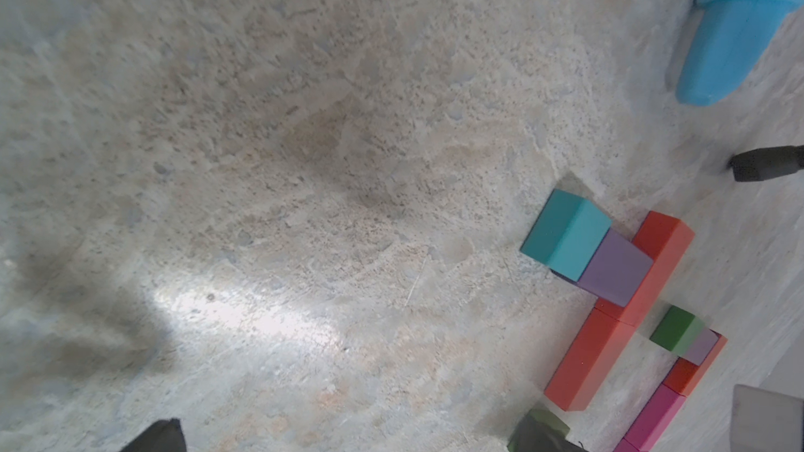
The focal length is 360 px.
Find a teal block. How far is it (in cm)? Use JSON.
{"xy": [566, 235], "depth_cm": 14.8}
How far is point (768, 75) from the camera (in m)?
0.205
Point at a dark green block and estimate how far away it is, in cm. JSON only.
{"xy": [680, 327], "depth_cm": 25.9}
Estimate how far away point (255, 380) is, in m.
0.121
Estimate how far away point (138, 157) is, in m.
0.083
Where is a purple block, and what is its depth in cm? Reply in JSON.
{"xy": [616, 271], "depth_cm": 17.6}
